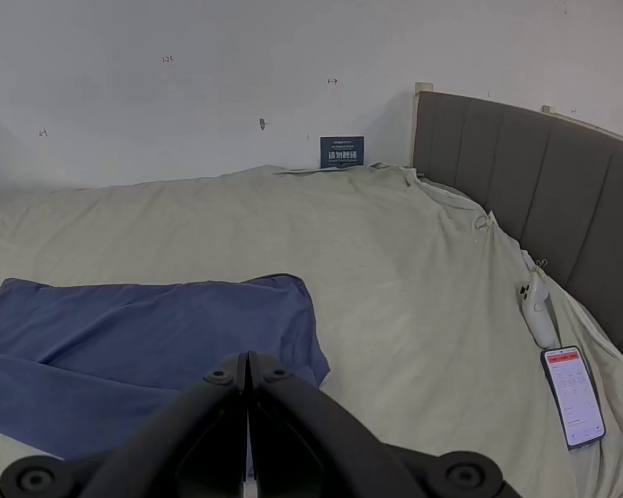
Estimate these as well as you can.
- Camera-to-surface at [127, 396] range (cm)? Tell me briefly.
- Approximately 30 centimeters.
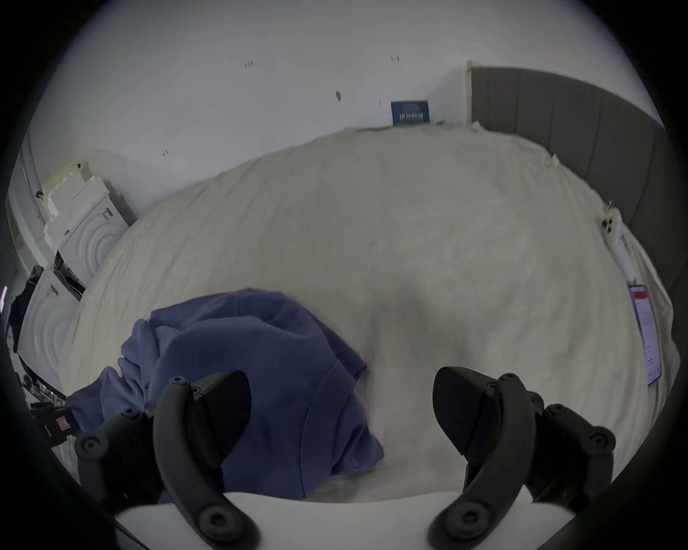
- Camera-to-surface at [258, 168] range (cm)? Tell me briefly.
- Approximately 58 centimeters.
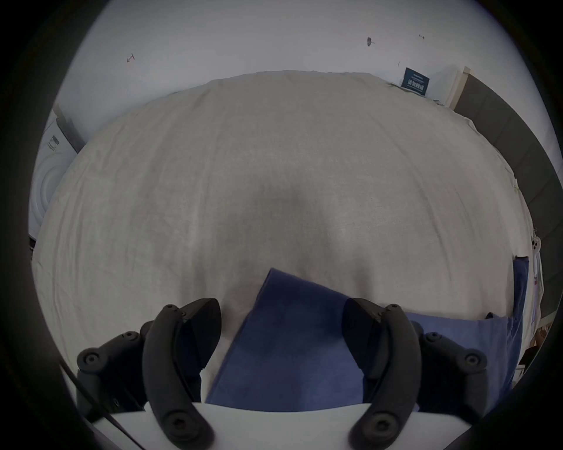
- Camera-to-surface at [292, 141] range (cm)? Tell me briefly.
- Approximately 17 centimeters.
